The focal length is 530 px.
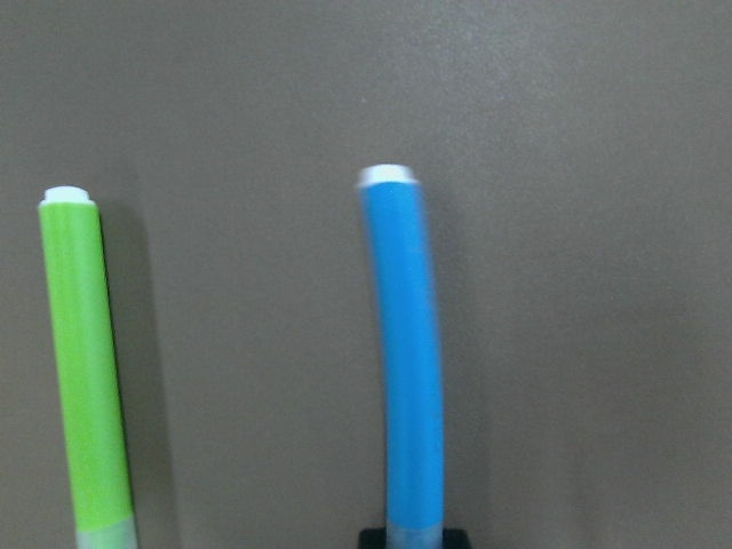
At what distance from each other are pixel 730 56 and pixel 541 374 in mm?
109

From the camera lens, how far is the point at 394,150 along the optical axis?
0.160m

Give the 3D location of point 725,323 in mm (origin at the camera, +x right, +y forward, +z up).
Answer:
(102, 149, -14)

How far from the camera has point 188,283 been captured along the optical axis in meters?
0.163

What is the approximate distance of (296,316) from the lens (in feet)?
0.522

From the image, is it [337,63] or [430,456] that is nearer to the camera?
[430,456]

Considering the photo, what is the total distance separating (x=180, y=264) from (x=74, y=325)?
0.034m

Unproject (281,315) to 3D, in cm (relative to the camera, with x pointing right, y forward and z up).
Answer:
(-2.5, 15.9, -1.3)

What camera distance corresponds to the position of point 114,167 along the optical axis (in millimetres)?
167

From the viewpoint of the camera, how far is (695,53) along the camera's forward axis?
15.5cm

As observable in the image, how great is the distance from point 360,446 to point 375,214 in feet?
0.223

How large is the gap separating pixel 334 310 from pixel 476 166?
6.1cm

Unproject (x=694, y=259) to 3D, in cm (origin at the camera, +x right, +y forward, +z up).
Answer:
(9.4, 15.1, 0.4)

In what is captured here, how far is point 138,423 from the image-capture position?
0.527 feet

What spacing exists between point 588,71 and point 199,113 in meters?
0.119

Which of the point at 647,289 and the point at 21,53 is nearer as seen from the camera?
the point at 647,289

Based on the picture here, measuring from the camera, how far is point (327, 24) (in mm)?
165

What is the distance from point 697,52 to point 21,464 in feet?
0.786

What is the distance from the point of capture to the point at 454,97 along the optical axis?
160mm

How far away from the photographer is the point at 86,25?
17.2 cm
